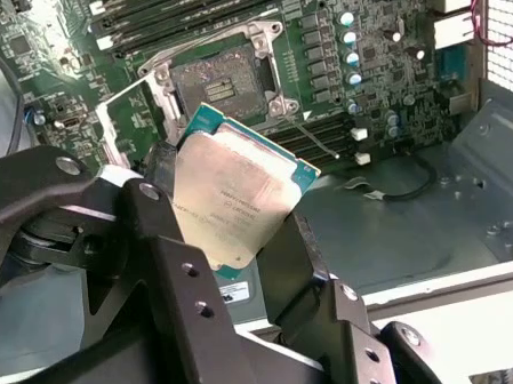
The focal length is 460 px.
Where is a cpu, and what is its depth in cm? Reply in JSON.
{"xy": [234, 204], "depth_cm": 14.8}
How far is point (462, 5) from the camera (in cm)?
26.6
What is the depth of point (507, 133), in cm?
25.2
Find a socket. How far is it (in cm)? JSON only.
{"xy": [217, 79], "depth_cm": 31.8}
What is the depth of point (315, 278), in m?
0.126
